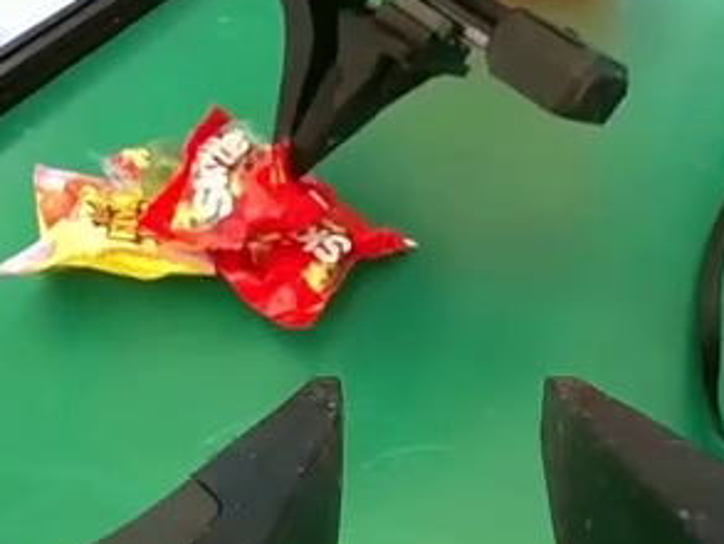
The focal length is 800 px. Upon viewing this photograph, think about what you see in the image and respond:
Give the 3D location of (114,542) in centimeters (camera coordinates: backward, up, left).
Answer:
(-6.4, -2.2, 2.0)

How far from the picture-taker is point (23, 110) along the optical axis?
381mm

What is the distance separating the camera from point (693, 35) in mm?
428

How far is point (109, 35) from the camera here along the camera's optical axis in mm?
424

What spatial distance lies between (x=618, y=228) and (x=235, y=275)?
0.505 feet

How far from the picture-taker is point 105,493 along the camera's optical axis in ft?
0.790

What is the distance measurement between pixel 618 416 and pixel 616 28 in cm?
38.6

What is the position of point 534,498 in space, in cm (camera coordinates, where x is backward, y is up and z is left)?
(-24.1, -6.8, -5.2)

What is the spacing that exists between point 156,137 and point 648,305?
224mm

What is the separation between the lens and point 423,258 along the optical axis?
1.023ft

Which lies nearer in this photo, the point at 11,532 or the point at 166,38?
the point at 11,532

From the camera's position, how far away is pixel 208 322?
0.289 metres

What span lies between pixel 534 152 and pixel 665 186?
5.7 centimetres

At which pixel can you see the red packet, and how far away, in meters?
(275,246), 0.288 meters

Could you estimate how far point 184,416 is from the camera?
0.261 m

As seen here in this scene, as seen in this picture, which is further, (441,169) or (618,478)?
(441,169)

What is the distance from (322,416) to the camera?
3.60 inches

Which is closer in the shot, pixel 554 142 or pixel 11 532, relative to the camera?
pixel 11 532
